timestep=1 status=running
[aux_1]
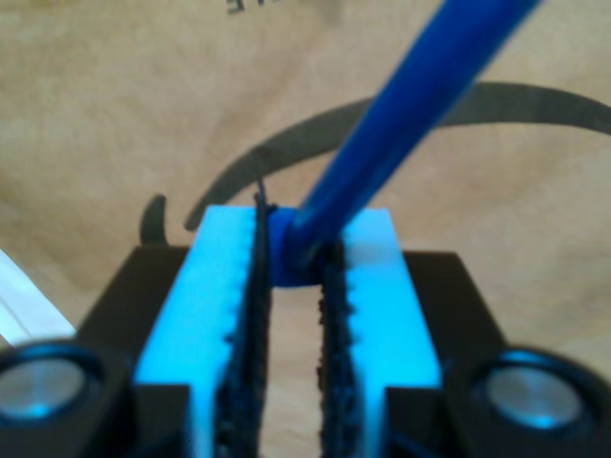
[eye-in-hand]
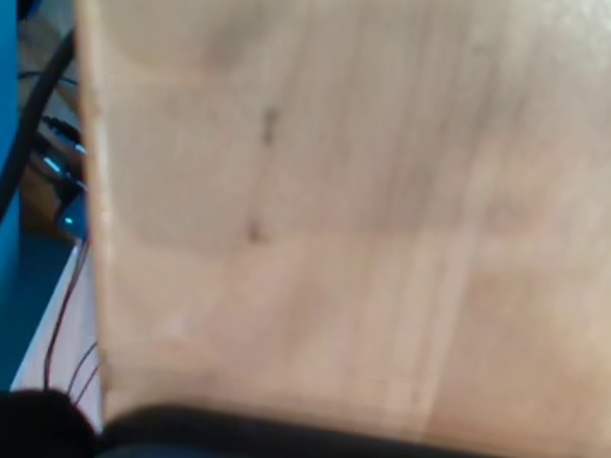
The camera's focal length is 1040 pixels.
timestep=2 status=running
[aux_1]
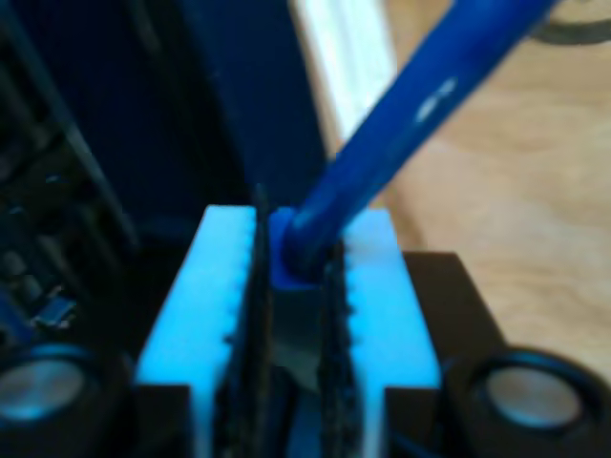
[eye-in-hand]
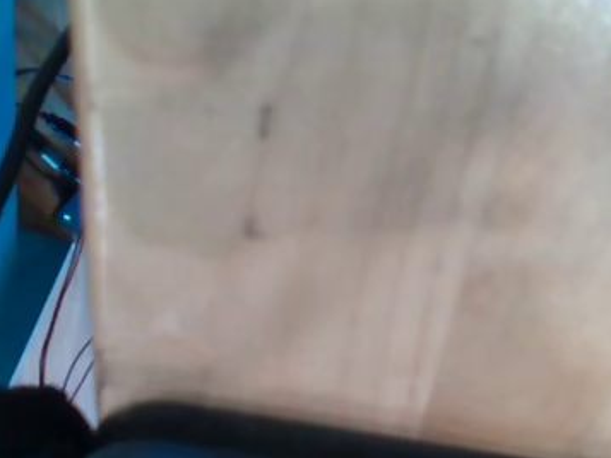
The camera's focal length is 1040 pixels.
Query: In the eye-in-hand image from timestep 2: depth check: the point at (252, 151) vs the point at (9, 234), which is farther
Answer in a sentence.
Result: I'd go with the point at (9, 234).
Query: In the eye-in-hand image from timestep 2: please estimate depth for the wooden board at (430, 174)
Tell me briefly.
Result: About 10.7 cm from the camera.
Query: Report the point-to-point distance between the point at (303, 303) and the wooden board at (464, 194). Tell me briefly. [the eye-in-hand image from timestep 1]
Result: 2.4 cm
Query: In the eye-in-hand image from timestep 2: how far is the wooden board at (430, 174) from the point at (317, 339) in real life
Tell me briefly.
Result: Somewhere around 2.7 cm.
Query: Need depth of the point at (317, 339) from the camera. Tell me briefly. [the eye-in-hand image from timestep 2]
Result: Roughly 12.2 cm from the viewpoint.
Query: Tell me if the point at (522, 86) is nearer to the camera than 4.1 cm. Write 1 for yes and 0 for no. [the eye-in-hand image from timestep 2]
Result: 0
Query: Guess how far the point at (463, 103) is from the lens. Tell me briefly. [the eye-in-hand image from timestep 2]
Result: Depth: 10.1 cm.
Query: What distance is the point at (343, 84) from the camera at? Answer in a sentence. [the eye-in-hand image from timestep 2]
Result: It's 10.2 cm away.
